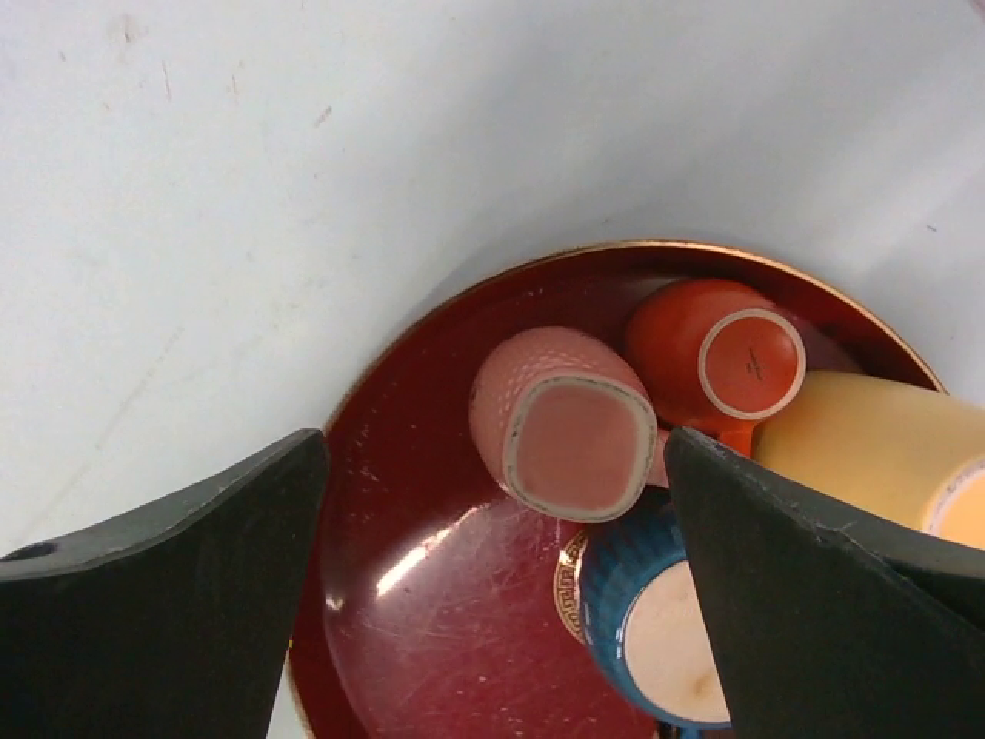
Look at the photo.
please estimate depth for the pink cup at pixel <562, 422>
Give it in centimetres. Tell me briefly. Roughly 17.3 cm.
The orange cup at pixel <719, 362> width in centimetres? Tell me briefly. 6.8 cm or so.
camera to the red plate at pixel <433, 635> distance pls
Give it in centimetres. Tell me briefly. Maybe 27.1 cm.
